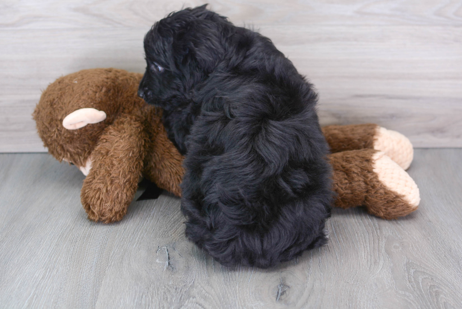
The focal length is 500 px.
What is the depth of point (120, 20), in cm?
63.5
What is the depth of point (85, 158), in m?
0.571
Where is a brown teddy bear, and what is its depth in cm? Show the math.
Location: (146, 147)
Opposite edges: (38, 128), (415, 184)
Span in pixels = sqrt((415 - 38)^2 + (184 - 128)^2) = 381 px
True span: about 43.0 cm
Depth = focal length * true span / span in pixels = 500 * 43.0 / 381 = 56.4 cm
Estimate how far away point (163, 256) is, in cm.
49.4
